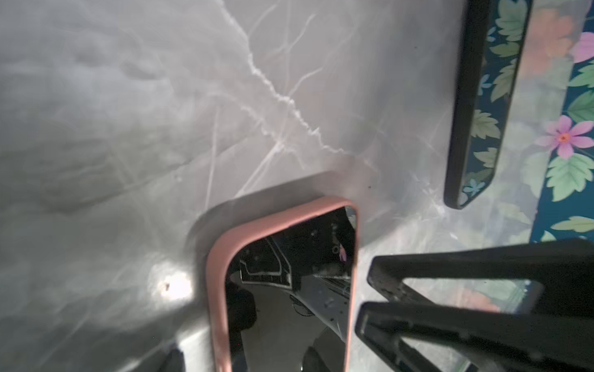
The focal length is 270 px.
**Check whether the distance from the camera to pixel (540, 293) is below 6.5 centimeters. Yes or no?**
No

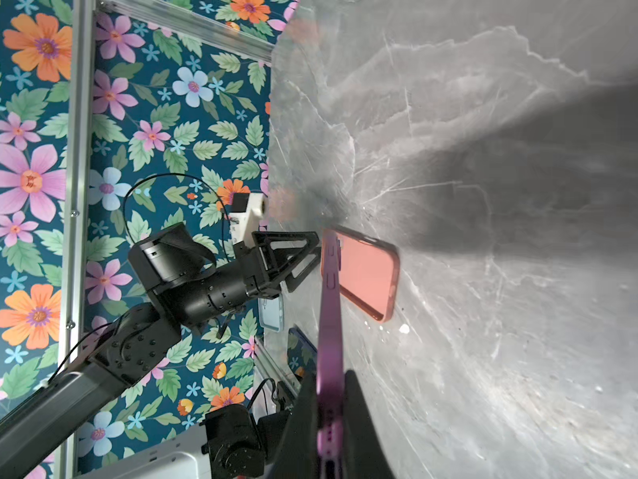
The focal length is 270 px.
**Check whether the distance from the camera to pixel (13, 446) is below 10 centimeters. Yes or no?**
No

